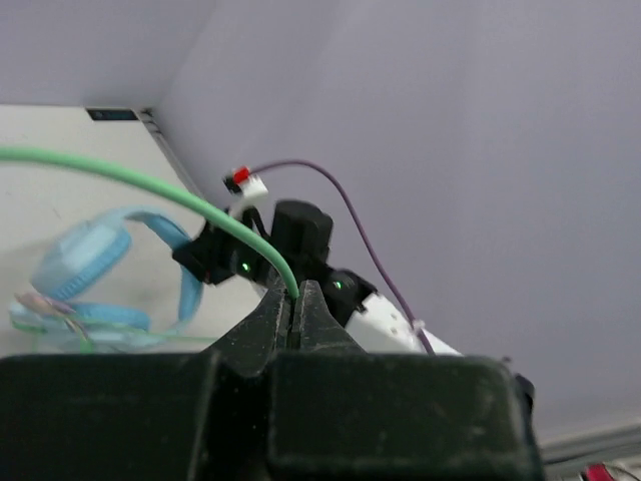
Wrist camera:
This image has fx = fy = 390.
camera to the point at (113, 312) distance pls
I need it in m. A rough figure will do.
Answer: 0.44 metres from the camera.
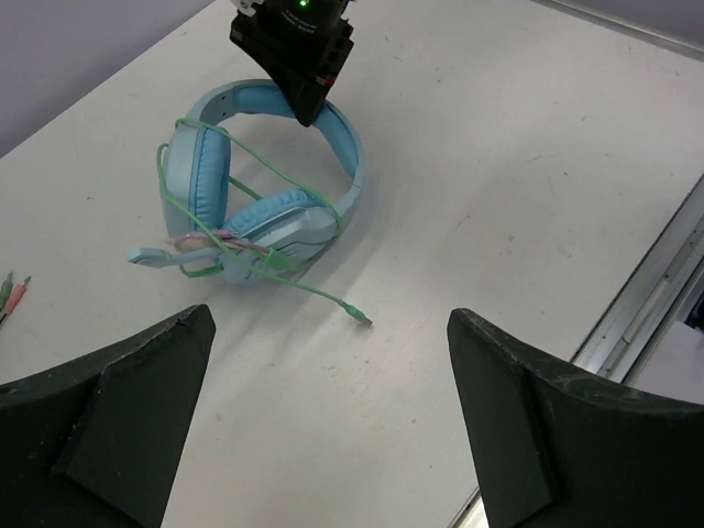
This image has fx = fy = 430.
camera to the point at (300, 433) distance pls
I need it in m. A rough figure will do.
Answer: 0.38 metres from the camera.
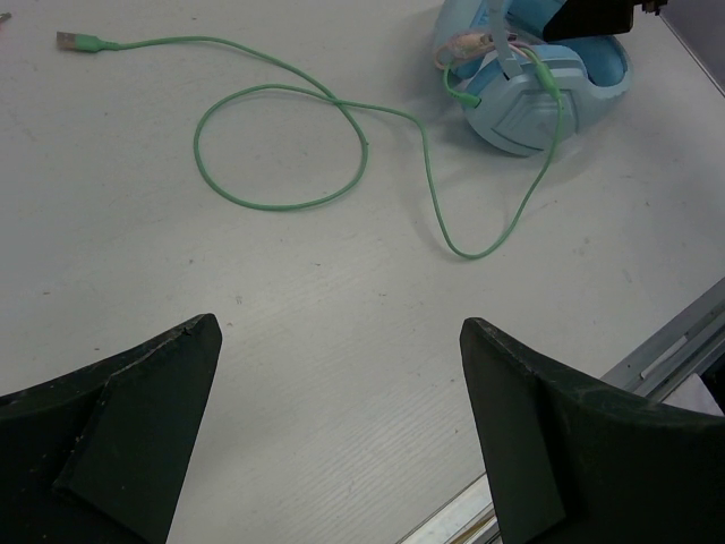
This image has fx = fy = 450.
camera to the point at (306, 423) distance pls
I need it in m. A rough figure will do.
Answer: 0.31 metres from the camera.
